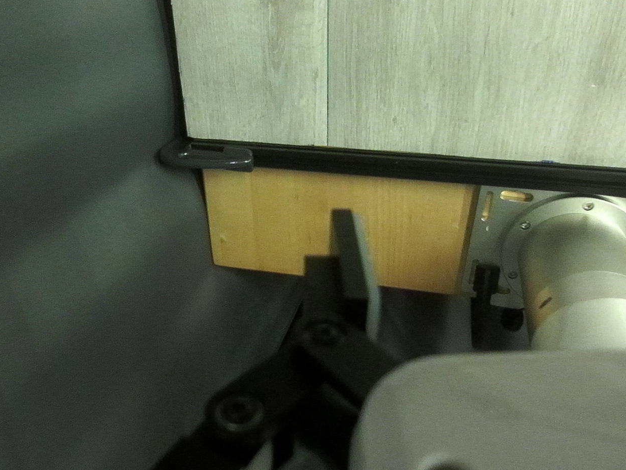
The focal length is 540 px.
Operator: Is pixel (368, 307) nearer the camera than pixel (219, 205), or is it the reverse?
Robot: pixel (368, 307)
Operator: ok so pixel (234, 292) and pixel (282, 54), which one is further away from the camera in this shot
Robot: pixel (234, 292)
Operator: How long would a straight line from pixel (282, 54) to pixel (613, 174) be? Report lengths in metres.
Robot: 0.311
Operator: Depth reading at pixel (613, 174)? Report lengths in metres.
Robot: 0.478
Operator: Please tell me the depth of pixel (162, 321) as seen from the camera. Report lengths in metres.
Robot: 0.544
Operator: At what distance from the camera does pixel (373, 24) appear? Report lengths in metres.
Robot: 0.478
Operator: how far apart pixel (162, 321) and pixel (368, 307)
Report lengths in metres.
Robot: 0.467
